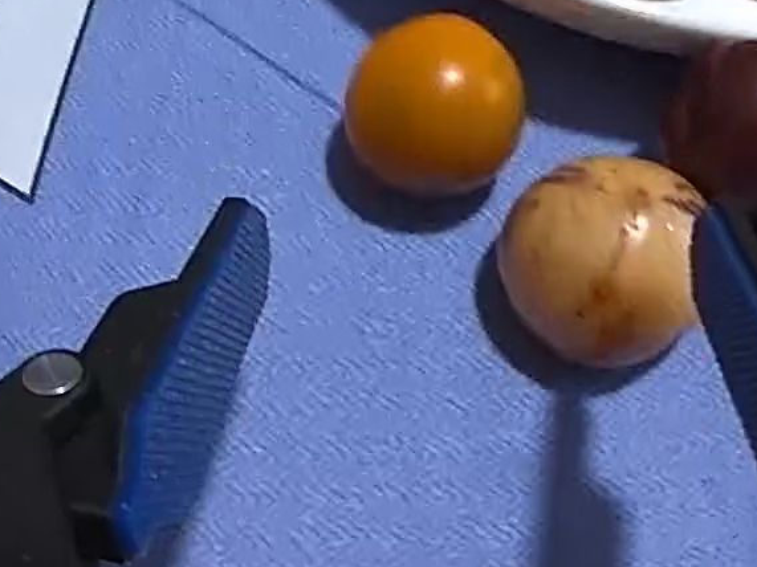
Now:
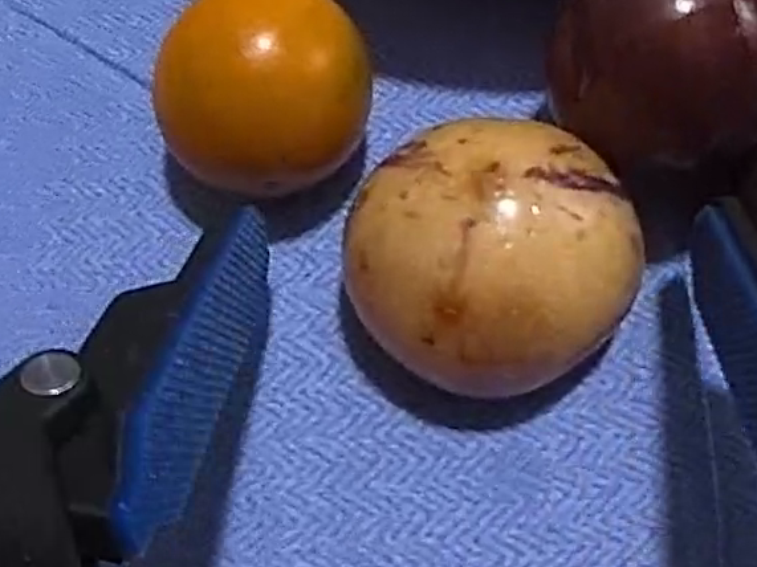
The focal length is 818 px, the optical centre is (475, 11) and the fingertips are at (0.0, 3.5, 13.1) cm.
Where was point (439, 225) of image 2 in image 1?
[601, 230]
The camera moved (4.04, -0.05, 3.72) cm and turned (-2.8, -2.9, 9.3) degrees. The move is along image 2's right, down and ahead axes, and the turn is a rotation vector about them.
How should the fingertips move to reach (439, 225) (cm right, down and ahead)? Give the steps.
In image 1: (601, 230)
Lens distortion: small
With the camera's turn undone = (601, 230) rotated by (2.8, 2.9, -9.3) degrees = (673, 163)
Disparity in x = 673 - 439 = 234 px
Pixels from centre = 673 - 475 = 198 px
Depth = (focal length * move right - pixels from centre * move ahead) / disparity = (818 * 4.04 - 198 * 3.72) / 234 = (3304.72 - 736.56) / 234 = 2568.16 / 234 = 11.0 cm
Right of the camera = (x - centre x) * depth / focal length = (439 - 475) * 11.0 / 818 = -0.5 cm
Down from the camera = (y - centre y) * depth / focal length = (225 - 11) * 11.0 / 818 = 2.9 cm
From the fingertips = (right, down, depth) - fingertips = (-0.5, 2.9, 11.0) - (0.0, 3.5, 13.1) = (-0.5, -0.6, -2.1) cm
If I closed now, would that point be between the fingertips? maybe
